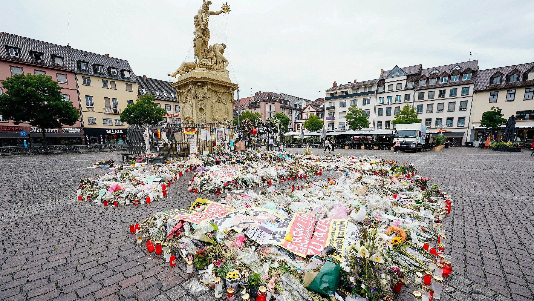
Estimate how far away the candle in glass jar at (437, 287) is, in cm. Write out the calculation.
Endpoints: (438, 275), (434, 298)
True size ≈ 26.8 cm
Size in pixels = √((438 - 434)² + (298 - 275)²) = 23 px
Focal length ≈ 200 px
Distance = focal length × true size / size in pixels = 200 × 26.8 / 23 = 233.0 cm
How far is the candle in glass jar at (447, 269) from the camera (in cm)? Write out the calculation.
Endpoints: (445, 259), (445, 277)
True size ≈ 23.4 cm
Size in pixels = 277 - 259 = 18 px
Distance = focal length × true size / size in pixels = 200 × 23.4 / 18 = 260.0 cm
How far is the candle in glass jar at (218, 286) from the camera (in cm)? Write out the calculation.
Endpoints: (218, 277), (219, 298)
True size ≈ 25.4 cm
Size in pixels = √((219 - 218)² + (298 - 277)²) = 21 px
Distance = focal length × true size / size in pixels = 200 × 25.4 / 21 = 241.9 cm
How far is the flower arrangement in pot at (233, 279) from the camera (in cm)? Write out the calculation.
Endpoints: (234, 269), (234, 291)
True size ≈ 27.4 cm
Size in pixels = 291 - 269 = 22 px
Distance = focal length × true size / size in pixels = 200 × 27.4 / 22 = 249.1 cm
